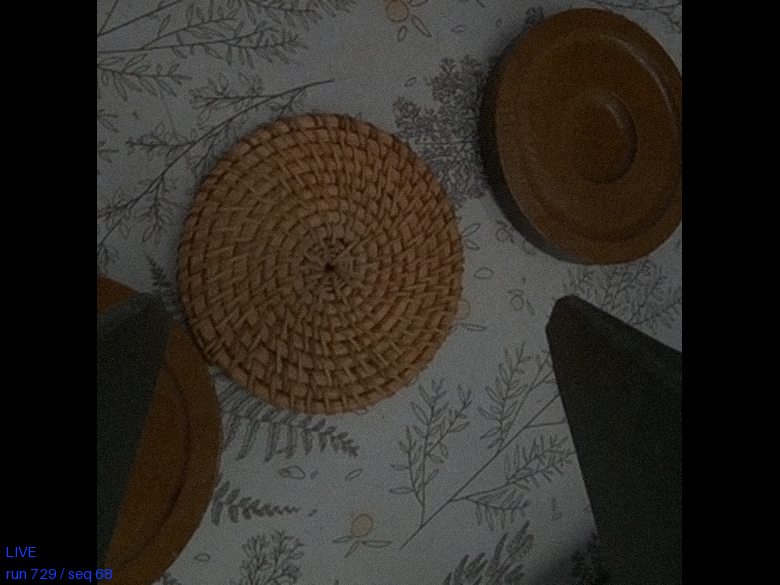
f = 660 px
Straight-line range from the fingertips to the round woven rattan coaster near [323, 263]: 8.6 cm.
